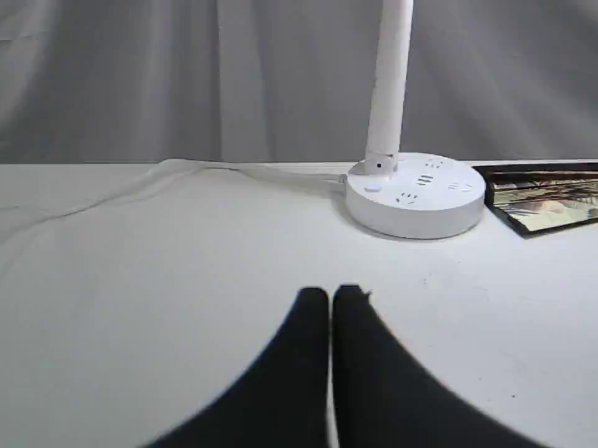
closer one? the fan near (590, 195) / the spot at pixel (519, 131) fan near (590, 195)
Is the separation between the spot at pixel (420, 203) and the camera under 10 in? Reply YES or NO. NO
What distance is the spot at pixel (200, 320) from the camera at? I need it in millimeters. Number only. 440
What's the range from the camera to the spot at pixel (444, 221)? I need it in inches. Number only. 20.6
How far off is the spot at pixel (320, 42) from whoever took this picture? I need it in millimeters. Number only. 1333
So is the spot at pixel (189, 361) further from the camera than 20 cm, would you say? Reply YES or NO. YES
